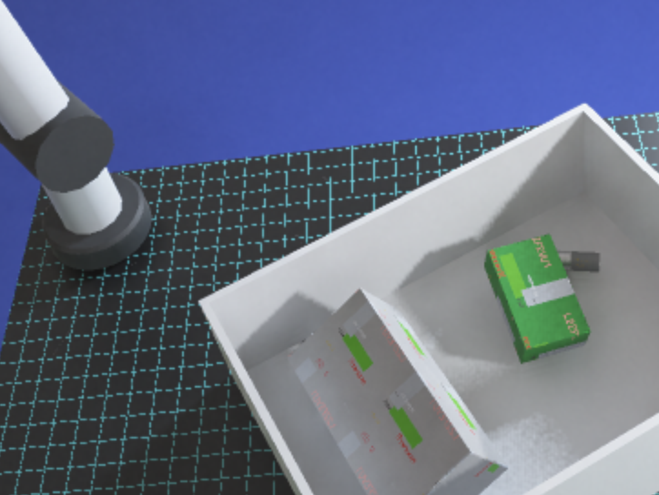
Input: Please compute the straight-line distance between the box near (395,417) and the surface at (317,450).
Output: 11.6 centimeters
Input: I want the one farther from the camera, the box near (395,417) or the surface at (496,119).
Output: The surface at (496,119), I'd say.
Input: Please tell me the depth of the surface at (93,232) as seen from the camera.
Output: 114.5 centimeters or so.
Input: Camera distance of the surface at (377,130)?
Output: The surface at (377,130) sits about 243.2 centimeters away.
